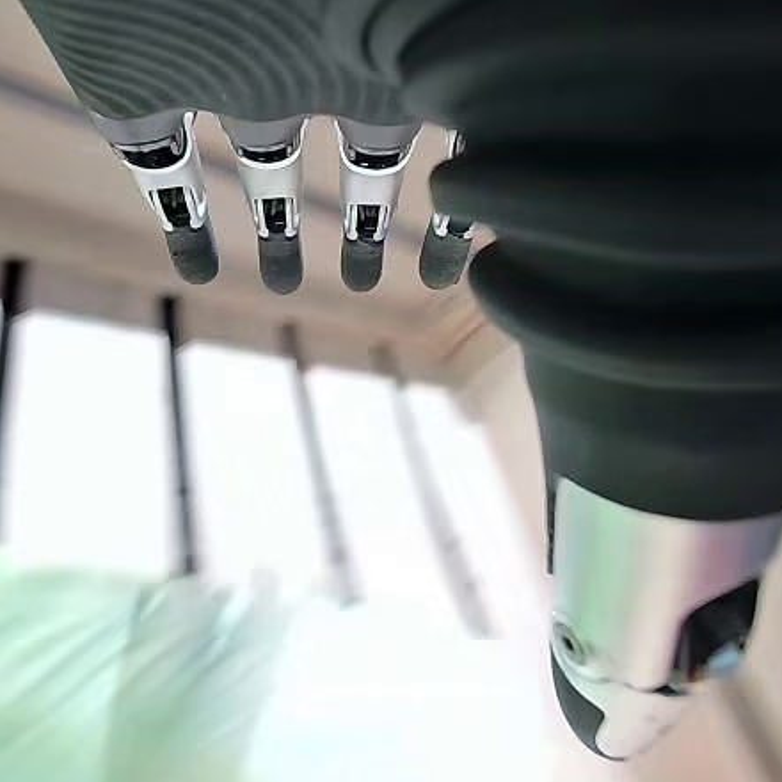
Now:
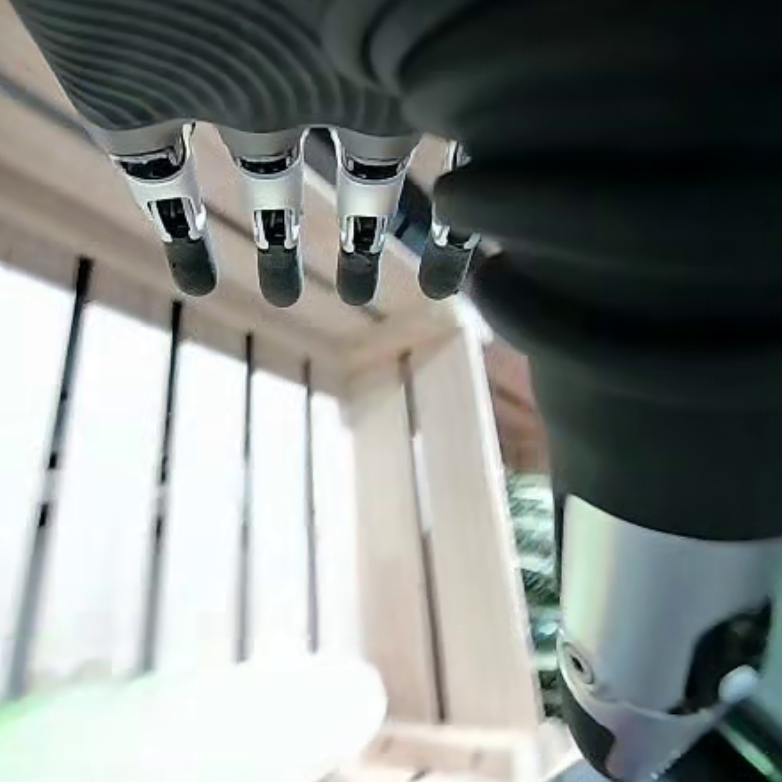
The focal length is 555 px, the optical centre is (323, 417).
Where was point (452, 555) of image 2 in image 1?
hidden
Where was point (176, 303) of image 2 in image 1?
[167, 298]
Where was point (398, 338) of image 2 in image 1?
hidden
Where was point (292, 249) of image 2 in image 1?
moved
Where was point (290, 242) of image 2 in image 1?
moved
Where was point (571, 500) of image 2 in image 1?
on the gripper
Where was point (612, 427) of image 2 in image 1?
on the gripper
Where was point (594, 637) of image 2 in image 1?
on the gripper
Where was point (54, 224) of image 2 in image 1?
out of view
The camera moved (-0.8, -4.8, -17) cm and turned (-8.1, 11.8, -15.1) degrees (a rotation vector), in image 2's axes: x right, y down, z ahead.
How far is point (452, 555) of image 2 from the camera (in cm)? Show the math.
In image 1: hidden, so can't triangulate
Depth: about 47.5 cm
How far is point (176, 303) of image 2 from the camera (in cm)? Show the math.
In image 1: (167, 298)
Lens distortion: small
Corrected for the turn = (167, 298) rotated by (8.1, -11.8, 15.1) degrees = (78, 142)
Disparity in y = 142 - 303 = -161 px
Pixels from centre = 142 - 417 = -275 px
Depth = (focal length * move down - pixels from centre * move ahead) / disparity = (555 * (-4.8) - (-275) * (-17)) / (-161) = (-2664 - 4675) / (-161) = -7339 / (-161) = 45.6 cm
